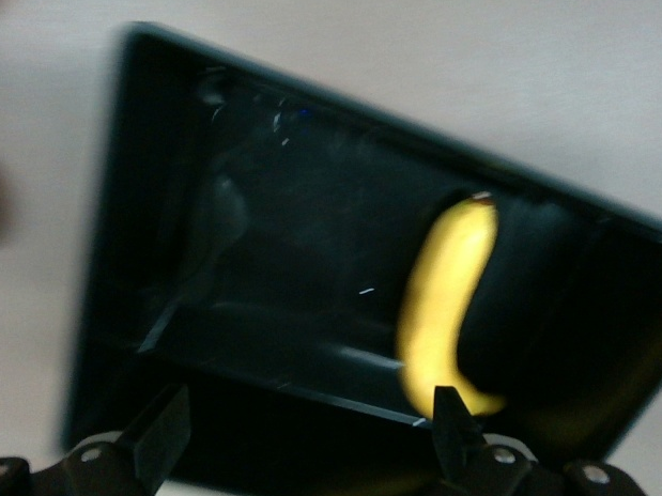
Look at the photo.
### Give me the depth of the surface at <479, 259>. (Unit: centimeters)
27.2 cm.

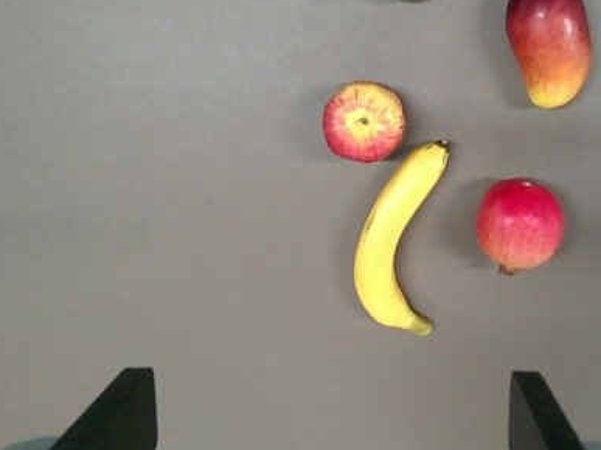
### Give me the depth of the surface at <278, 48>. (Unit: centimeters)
57.1 cm.

